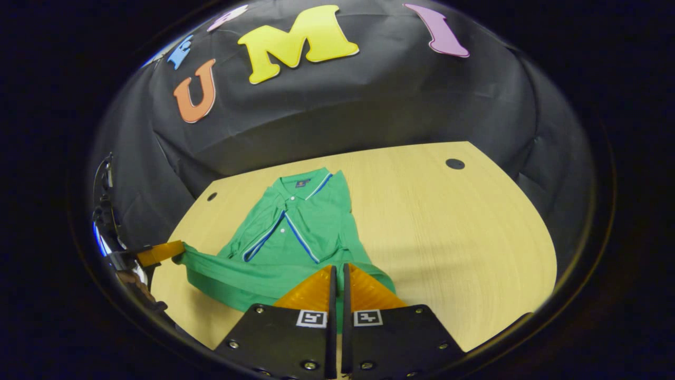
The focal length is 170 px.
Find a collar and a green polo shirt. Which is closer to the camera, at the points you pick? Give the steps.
Collar: pixel (317, 176), depth ≈ 44.0 cm
Green polo shirt: pixel (296, 235), depth ≈ 30.3 cm
Comparison: 30.3 < 44.0
Closer to the camera: green polo shirt
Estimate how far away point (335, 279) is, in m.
0.115
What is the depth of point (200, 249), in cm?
32.9
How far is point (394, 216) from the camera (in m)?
0.296
